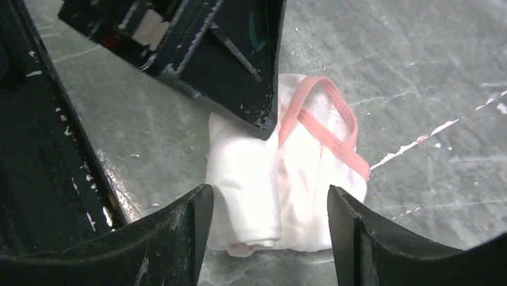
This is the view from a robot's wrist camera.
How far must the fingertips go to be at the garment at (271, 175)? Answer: approximately 0.011 metres
